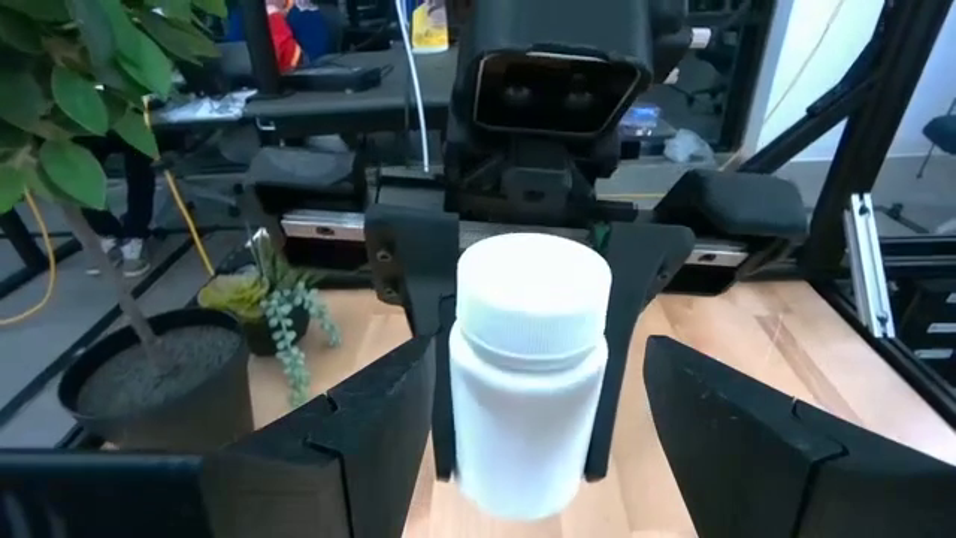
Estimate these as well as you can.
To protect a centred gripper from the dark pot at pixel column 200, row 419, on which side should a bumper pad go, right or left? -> left
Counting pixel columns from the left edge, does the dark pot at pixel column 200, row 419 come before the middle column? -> yes
